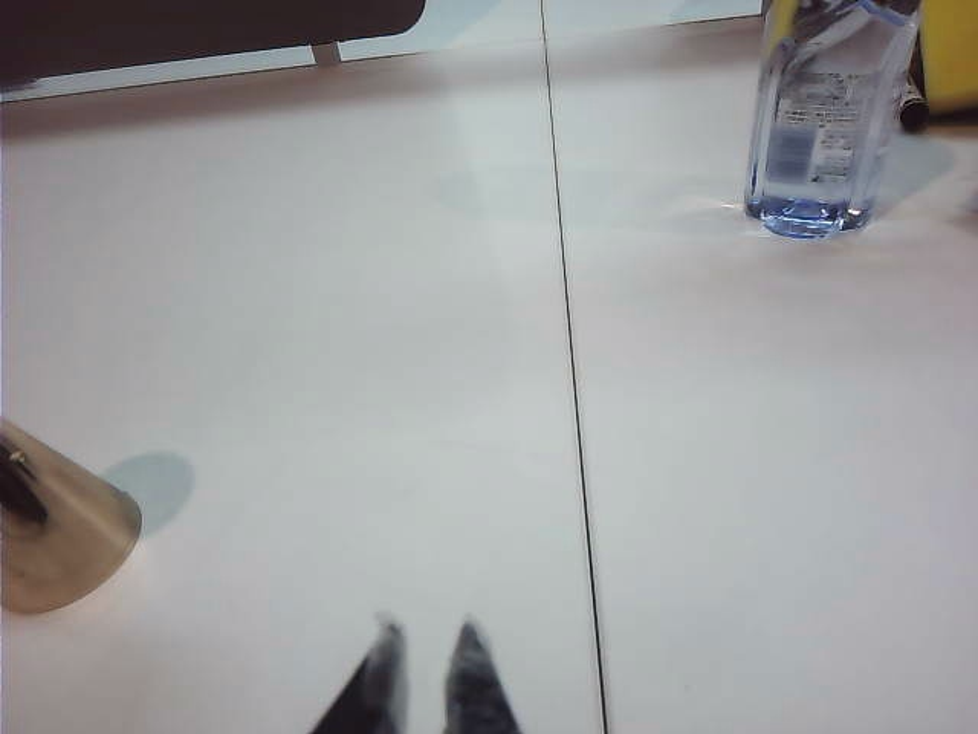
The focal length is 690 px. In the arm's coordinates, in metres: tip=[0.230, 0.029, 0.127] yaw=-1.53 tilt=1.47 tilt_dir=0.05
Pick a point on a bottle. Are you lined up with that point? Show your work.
Bottle: pixel (836, 54)
Spot straight below the gripper: below the image
Error right in the image ≈ 0.148 m
Error up in the image ≈ 0.263 m
Image right, in the arm's axes = (cos(yaw), sin(yaw)) = (cos(-1.53), sin(-1.53)) = (0.041, -0.999)
Image up, in the arm's axes = (-sin(yaw), cos(yaw)) = (0.999, 0.041)
Move = error right · image right + error up · image up = 0.148 · (0.041, -0.999) + 0.263 · (0.999, 0.041) = (0.269, -0.137) m
Goal = tip + move = (0.230, 0.029) + (0.269, -0.137) = (0.499, -0.108) m
Length of the move = √(0.269² + (-0.137)²) = 0.302 m
Lined up (within 0.02 m)? 0.302 ≥ 0.02, so no
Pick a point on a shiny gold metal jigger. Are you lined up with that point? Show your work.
Shiny gold metal jigger: pixel (69, 531)
Spot straight below the gripper: below the image
Error right in the image ≈ -0.147 m
Error up in the image ≈ 0.095 m
Image right, in the arm's axes = (cos(yaw), sin(yaw)) = (cos(-1.53), sin(-1.53)) = (0.041, -0.999)
Image up, in the arm's axes = (-sin(yaw), cos(yaw)) = (0.999, 0.041)
Move = error right · image right + error up · image up = -0.147 · (0.041, -0.999) + 0.095 · (0.999, 0.041) = (0.089, 0.151) m
Goal = tip + move = (0.230, 0.029) + (0.089, 0.151) = (0.319, 0.180) m
Length of the move = √(0.089² + 0.151²) = 0.175 m
Lined up (within 0.02 m)? 0.175 ≥ 0.02, so no
